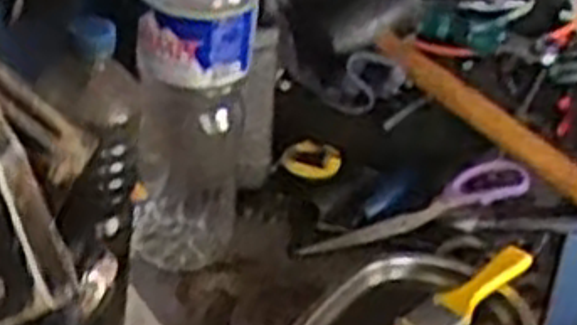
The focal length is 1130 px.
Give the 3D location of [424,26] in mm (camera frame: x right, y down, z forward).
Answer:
(132, -133, 1156)

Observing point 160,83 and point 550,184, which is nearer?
point 160,83

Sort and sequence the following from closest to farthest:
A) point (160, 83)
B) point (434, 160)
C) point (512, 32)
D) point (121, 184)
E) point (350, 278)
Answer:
point (121, 184), point (160, 83), point (350, 278), point (434, 160), point (512, 32)

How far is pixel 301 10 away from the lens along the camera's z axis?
3.655ft

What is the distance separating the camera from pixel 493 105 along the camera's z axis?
1.040 m

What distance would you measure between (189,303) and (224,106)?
0.171 metres

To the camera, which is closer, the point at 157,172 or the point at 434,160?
the point at 157,172

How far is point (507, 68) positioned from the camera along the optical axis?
1173mm

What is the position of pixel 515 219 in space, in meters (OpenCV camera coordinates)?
(0.188, 0.049, 0.977)

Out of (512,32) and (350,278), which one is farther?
(512,32)

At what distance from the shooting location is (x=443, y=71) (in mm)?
1065

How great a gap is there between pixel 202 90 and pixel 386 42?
294 millimetres

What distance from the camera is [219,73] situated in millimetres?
832

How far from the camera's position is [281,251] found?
3.252 ft

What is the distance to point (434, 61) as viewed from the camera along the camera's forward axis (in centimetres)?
110.6

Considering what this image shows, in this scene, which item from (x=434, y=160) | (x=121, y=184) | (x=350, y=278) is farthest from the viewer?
(x=434, y=160)

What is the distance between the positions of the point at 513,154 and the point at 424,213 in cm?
10.3

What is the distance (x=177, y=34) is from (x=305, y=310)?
0.272m

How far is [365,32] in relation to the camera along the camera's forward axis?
43.83 inches

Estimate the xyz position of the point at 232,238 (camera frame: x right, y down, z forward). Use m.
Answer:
(-0.049, 0.067, 1.008)

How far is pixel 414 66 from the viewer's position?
3.548 ft

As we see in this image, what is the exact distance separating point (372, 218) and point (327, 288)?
0.075m

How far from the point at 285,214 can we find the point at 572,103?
342 mm
